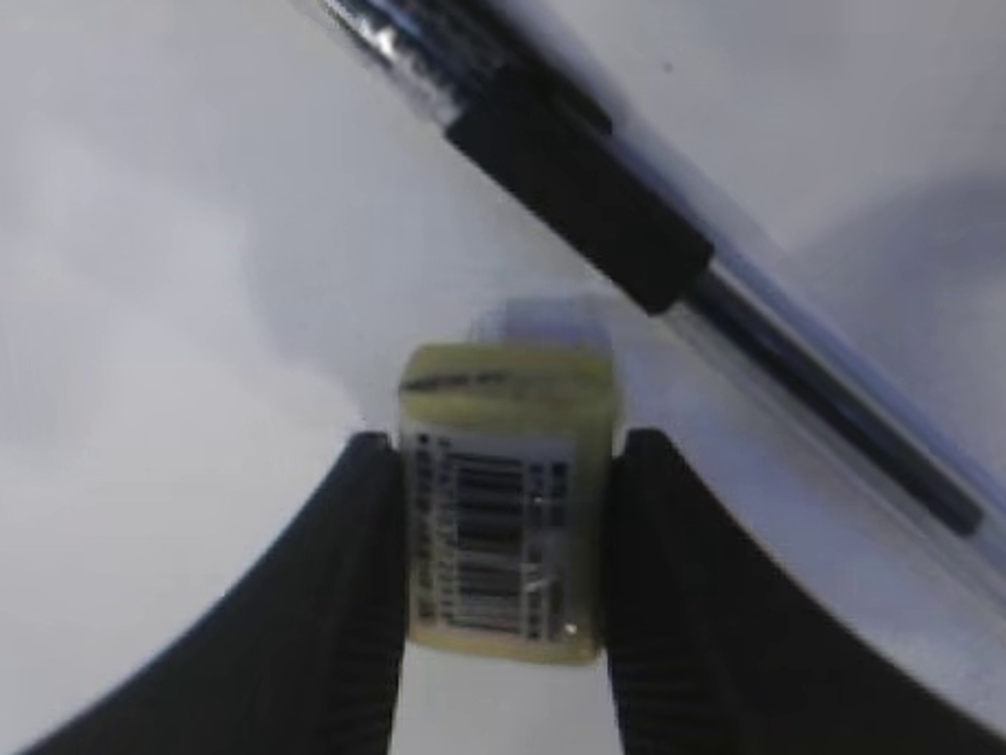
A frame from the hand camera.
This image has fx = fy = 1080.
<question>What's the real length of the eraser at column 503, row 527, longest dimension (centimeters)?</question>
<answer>3.3cm</answer>
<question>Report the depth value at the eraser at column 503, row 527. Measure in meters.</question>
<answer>0.107m</answer>
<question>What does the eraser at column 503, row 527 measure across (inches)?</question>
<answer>0.8in</answer>
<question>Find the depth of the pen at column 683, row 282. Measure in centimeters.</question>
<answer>11.5cm</answer>
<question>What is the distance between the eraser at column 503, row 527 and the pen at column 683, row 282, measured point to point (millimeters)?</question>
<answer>32mm</answer>
